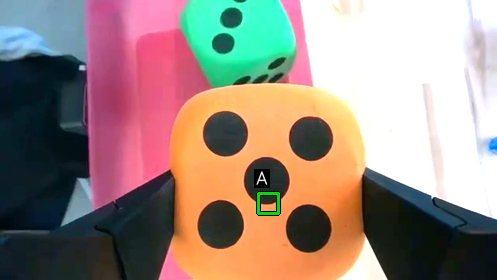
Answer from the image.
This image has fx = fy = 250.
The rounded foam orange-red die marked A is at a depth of 4 inches.
